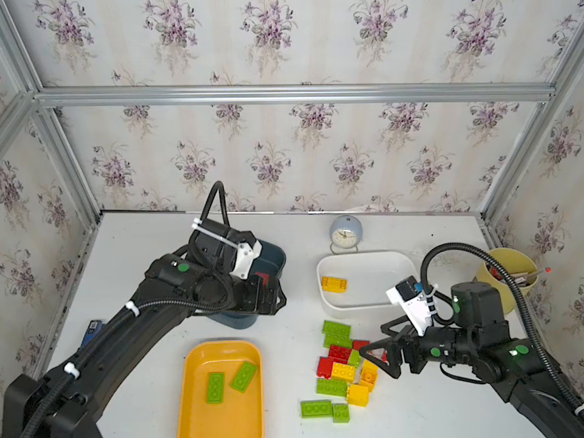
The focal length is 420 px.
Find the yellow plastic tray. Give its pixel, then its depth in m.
(222, 386), 0.908 m
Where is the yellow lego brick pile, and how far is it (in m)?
(357, 395), 0.865 m
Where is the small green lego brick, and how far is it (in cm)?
(342, 412), 85.2 cm
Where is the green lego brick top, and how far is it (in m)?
(333, 334), 0.980 m
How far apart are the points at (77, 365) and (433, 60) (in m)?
0.969
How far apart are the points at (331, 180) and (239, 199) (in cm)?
27.7
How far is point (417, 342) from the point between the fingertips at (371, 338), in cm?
10.4
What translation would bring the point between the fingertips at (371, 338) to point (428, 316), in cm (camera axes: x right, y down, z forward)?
7.6, -5.2, -7.6
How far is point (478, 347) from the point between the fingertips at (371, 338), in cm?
20.0
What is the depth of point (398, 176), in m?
1.215
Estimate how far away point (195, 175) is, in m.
1.200
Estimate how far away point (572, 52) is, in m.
0.915
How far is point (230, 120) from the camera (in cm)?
109.5
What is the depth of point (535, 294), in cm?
109.8
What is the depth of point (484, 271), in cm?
92.6
